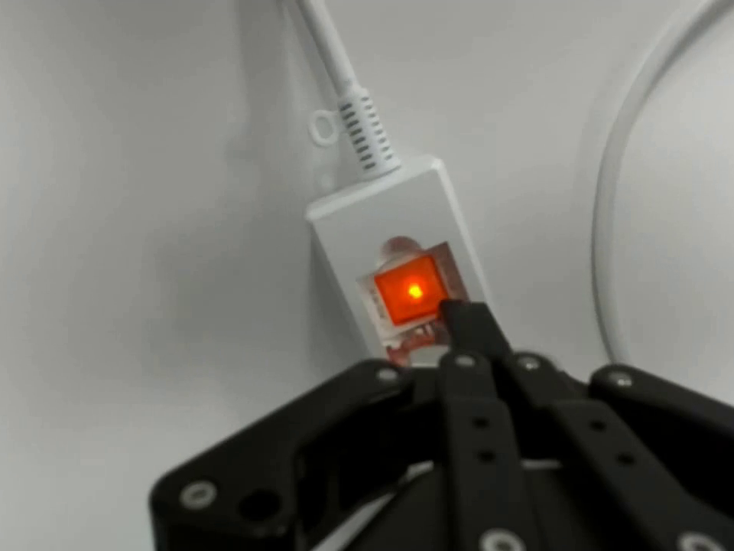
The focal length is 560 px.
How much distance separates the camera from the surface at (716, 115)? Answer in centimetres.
21.9
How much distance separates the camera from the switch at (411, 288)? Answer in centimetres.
19.5
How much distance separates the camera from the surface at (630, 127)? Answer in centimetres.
21.9
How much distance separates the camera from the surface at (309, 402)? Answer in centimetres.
10.9
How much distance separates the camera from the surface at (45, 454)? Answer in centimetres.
24.4
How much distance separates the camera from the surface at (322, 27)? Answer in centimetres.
20.6
